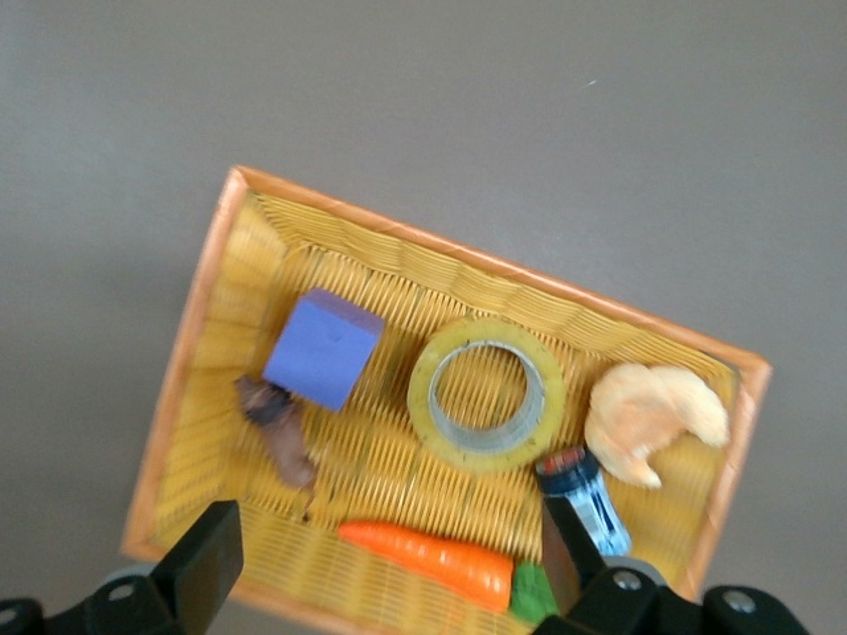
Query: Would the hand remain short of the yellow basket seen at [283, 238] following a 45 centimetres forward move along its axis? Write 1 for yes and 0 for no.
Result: 0
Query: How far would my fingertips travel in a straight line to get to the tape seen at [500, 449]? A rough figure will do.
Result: Around 22 centimetres.
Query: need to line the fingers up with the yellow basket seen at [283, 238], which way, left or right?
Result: Left.
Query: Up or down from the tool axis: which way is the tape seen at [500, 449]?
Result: Down.
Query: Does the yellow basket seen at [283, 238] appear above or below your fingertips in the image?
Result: Above.
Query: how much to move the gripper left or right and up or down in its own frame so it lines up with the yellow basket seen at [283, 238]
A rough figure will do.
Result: 10 centimetres to the left, then 9 centimetres up.
